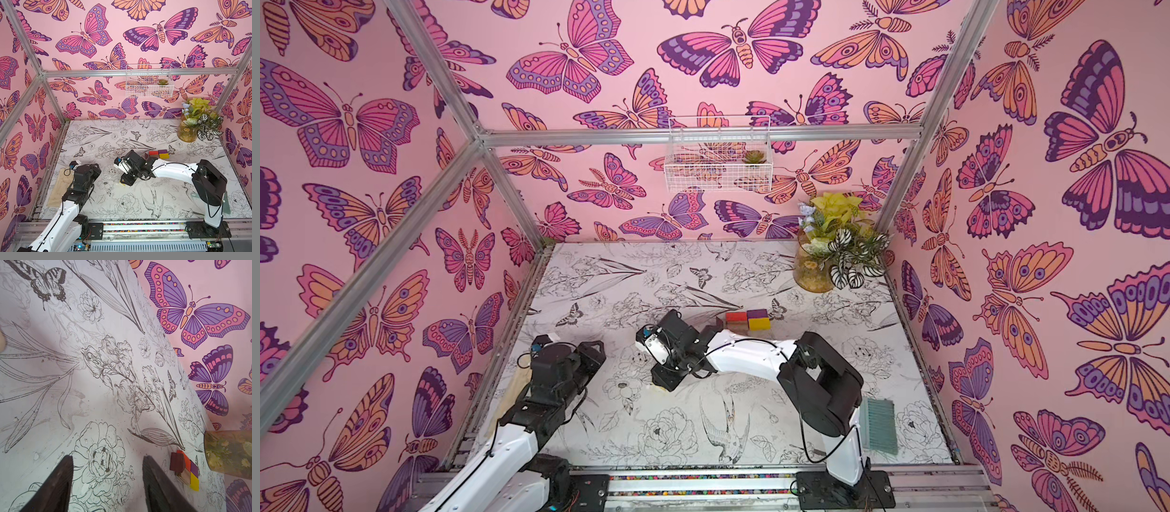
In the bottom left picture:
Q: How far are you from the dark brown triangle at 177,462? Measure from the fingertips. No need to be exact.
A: roughly 13 in
